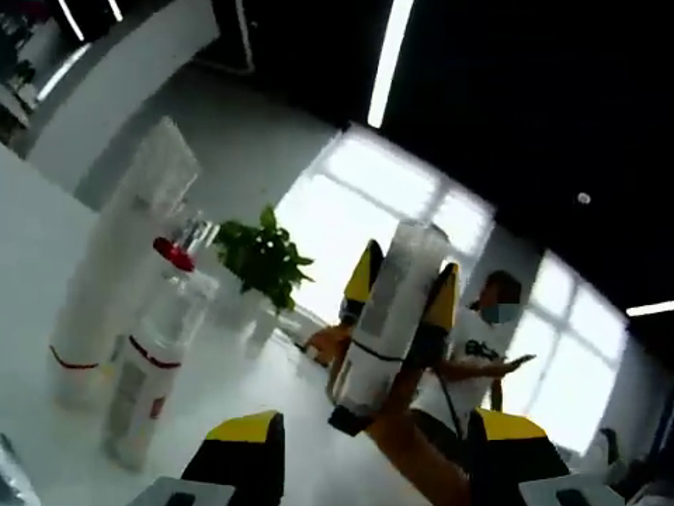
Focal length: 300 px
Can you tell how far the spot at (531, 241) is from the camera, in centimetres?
252.2

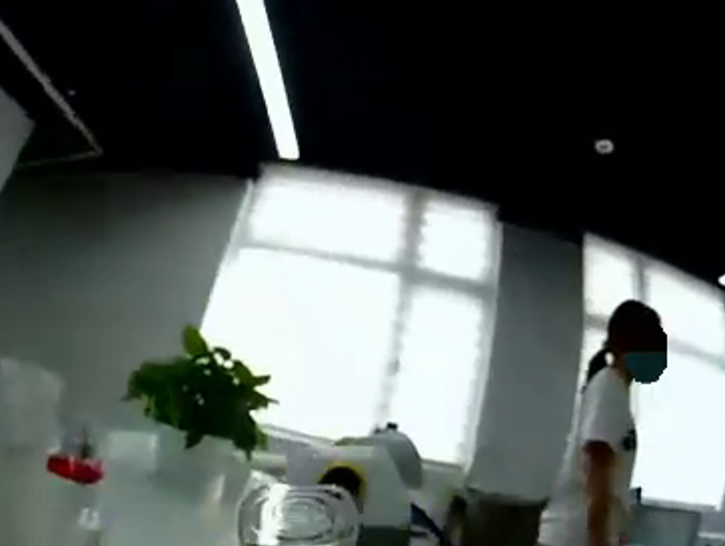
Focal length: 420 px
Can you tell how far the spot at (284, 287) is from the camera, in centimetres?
259.7

